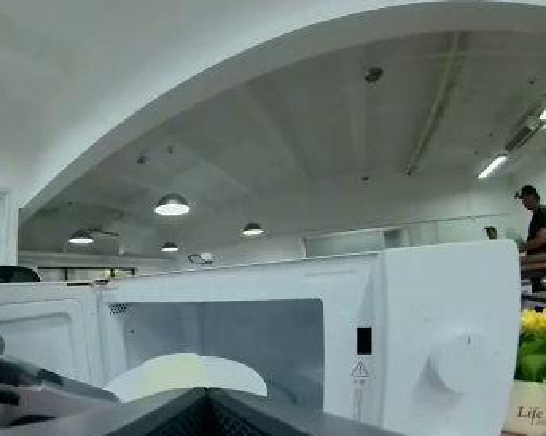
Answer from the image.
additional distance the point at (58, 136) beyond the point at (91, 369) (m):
1.72
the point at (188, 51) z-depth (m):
1.39
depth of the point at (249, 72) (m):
1.36
